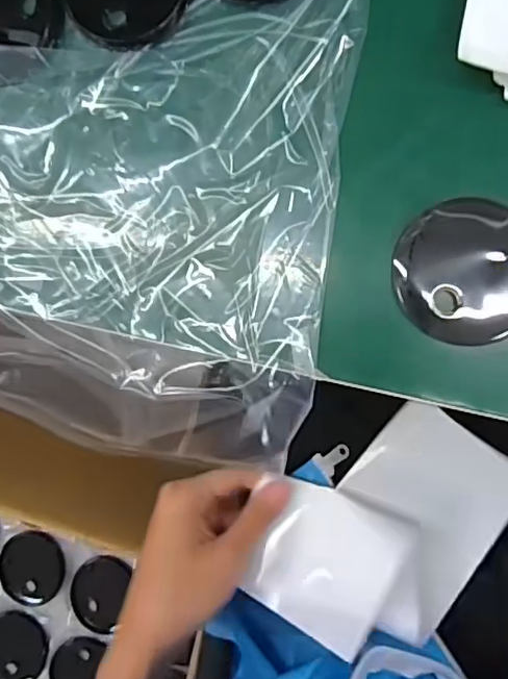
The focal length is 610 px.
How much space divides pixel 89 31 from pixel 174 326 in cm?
18.3

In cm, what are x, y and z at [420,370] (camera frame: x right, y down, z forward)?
(9.3, 1.6, 33.6)

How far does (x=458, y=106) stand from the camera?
315 mm

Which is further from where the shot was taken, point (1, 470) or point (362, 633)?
point (1, 470)

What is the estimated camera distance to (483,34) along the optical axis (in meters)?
0.30

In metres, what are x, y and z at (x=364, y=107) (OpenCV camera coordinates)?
(0.061, -0.128, 0.319)

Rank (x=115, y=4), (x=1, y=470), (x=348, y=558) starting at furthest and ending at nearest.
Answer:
(x=1, y=470), (x=348, y=558), (x=115, y=4)

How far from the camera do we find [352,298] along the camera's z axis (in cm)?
33.6

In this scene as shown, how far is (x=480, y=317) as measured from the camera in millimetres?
316

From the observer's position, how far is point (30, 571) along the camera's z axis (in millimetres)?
708

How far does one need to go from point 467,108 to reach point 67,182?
9.21 inches

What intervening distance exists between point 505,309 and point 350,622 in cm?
22.9

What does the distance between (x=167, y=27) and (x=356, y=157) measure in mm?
136

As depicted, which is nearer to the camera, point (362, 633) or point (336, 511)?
point (362, 633)

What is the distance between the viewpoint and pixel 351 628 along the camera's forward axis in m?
0.40

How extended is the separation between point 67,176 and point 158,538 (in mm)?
236

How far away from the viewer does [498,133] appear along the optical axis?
315 mm

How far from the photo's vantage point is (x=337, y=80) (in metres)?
0.32

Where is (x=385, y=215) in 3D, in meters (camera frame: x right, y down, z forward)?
(0.075, -0.071, 0.334)

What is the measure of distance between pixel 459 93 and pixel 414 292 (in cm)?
11.1

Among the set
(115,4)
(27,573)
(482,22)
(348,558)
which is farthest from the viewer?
(27,573)

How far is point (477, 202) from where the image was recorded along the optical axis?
0.31m

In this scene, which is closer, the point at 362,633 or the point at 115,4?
the point at 115,4
